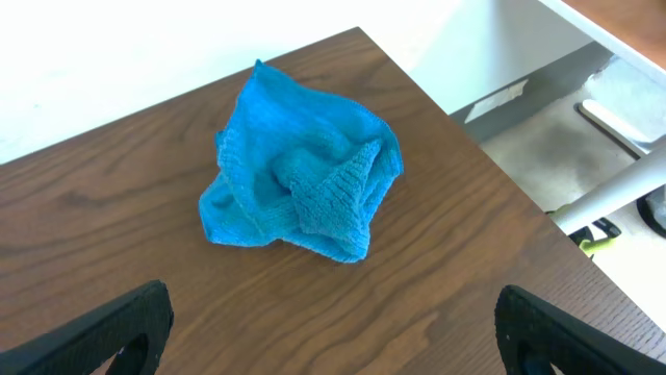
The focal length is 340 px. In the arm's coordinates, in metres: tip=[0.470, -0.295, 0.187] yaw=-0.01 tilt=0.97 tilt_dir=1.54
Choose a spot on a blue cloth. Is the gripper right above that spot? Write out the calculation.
Blue cloth: at (310, 161)
Where the gripper would land: (322, 359)
Offset right in the image ≈ -0.013 m
Offset up in the image ≈ 0.149 m
Image right, in the arm's axes = (cos(yaw), sin(yaw)) = (cos(-0.01), sin(-0.01)) = (1.000, -0.010)
Image up, in the arm's axes = (-sin(yaw), cos(yaw)) = (0.010, 1.000)
Move = offset right × image right + offset up × image up = -0.013 × (1.000, -0.010) + 0.149 × (0.010, 1.000) = (-0.012, 0.149) m
Goal = tip + move = (0.470, -0.295) + (-0.012, 0.149) = (0.458, -0.146) m
Distance to move = √((-0.012)² + 0.149²) = 0.149 m
Lined up (within 0.02 m)? 0.149 ≥ 0.02, so no
